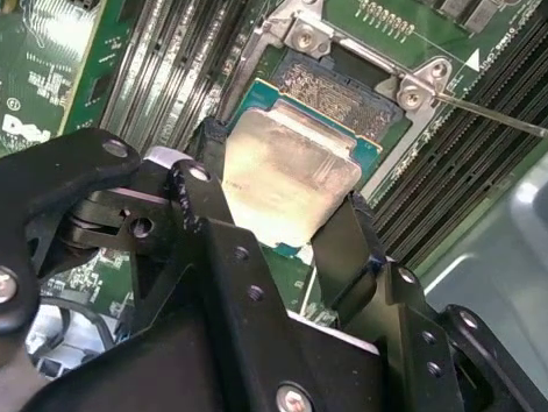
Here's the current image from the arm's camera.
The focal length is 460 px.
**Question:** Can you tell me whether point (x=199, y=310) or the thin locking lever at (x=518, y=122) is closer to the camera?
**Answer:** point (x=199, y=310)

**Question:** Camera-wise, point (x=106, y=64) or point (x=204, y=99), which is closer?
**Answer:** point (x=106, y=64)

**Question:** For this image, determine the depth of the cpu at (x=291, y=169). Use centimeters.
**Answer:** 14.2 centimeters

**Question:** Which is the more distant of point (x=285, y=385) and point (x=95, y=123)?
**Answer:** point (x=95, y=123)

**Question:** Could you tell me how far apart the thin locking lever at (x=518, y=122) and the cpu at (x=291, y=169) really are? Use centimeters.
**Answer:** 6.7 centimeters

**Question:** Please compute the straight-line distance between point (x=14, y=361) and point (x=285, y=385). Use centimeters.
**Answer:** 3.7 centimeters

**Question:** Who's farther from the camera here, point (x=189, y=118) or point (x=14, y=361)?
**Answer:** point (x=189, y=118)

